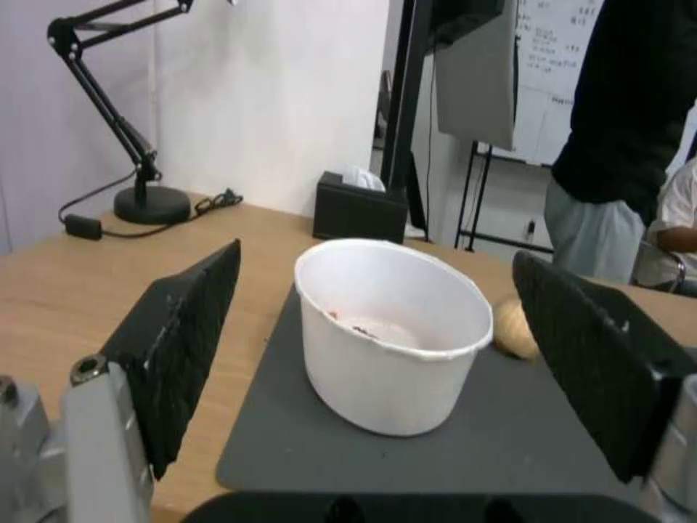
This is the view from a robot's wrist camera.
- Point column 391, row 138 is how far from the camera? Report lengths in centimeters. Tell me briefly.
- Point column 391, row 138 sits about 106.9 cm away.
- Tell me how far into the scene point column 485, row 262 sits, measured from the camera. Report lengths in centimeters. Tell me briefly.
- I'd say 80.4 cm.
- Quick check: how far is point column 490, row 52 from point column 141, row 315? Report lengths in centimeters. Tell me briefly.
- ~181.2 cm
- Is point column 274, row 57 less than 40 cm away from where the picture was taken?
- No.
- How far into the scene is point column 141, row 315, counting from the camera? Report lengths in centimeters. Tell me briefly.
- It's roughly 8.9 cm from the lens.
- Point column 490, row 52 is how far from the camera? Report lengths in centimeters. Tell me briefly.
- Roughly 159.4 cm.
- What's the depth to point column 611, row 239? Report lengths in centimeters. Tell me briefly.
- Around 112.5 cm.
